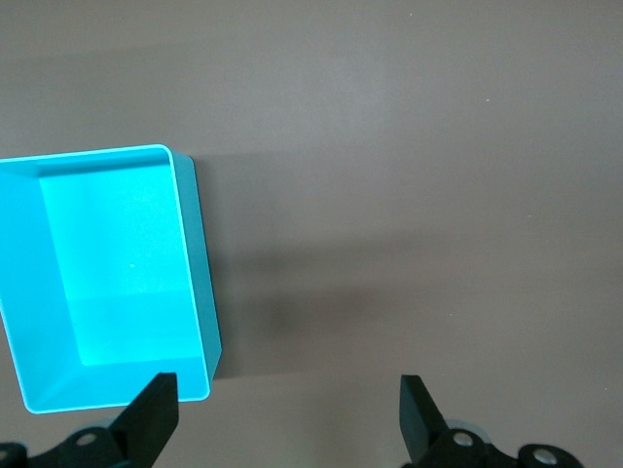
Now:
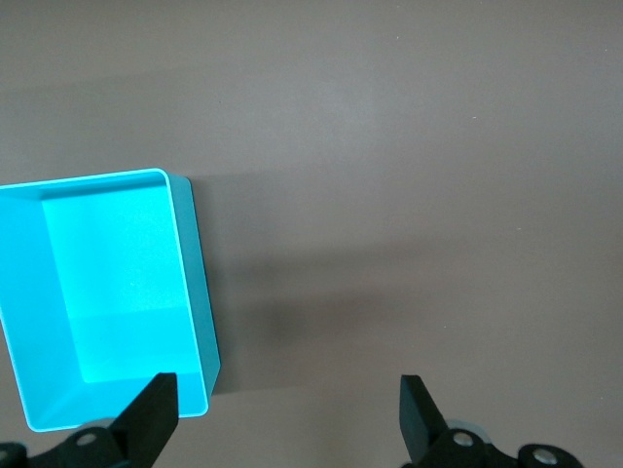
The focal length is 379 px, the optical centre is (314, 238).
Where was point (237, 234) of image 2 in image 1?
[241, 216]
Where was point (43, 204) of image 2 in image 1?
[40, 181]
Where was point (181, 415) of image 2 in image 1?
[182, 401]
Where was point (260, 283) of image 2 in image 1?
[264, 267]
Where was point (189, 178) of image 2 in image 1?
[192, 158]
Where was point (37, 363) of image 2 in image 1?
[35, 344]
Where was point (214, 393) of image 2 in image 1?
[216, 377]
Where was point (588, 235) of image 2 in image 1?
[599, 224]
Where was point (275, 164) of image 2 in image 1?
[282, 144]
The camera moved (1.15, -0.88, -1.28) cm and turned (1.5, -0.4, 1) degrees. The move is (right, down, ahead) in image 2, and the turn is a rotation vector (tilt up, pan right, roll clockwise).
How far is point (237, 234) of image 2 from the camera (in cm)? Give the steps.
Match in image 1: (241, 216)
Lens distortion: small
Corrected for the turn = (241, 216) rotated by (-1.5, 0.4, -1) degrees = (244, 227)
Disparity in x = 244 - 237 = 7 px, too small to triangulate
Depth by eye ~ 54.0 cm
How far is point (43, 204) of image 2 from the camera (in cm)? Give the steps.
Match in image 1: (40, 181)
Lens distortion: small
Corrected for the turn = (40, 181) rotated by (-1.5, 0.4, -1) degrees = (44, 196)
Disparity in y = 196 - 204 = -8 px, too small to triangulate
Depth by eye ~ 52.5 cm
